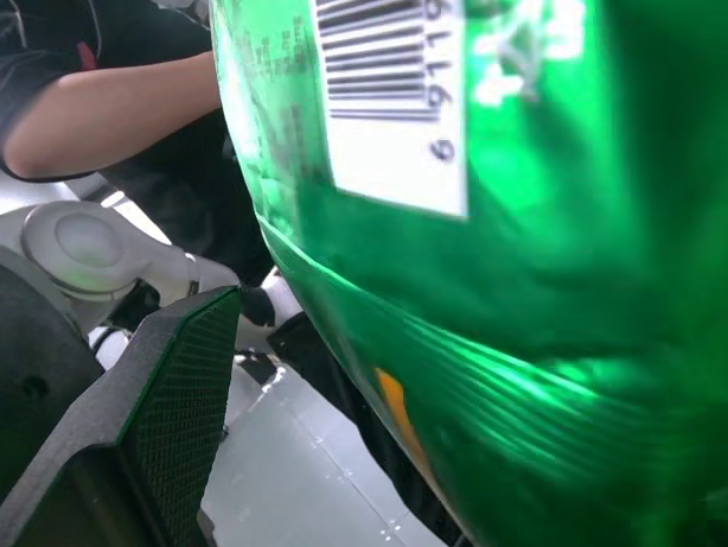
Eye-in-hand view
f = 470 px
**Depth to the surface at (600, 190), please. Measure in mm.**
67 mm

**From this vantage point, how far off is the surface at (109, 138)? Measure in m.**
0.443 m

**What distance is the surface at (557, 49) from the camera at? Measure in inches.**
2.5 in

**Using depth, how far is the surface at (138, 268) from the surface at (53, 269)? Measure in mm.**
49 mm

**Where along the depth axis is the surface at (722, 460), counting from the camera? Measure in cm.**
7.6 cm

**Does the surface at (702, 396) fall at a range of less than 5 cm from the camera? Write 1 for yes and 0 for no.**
0

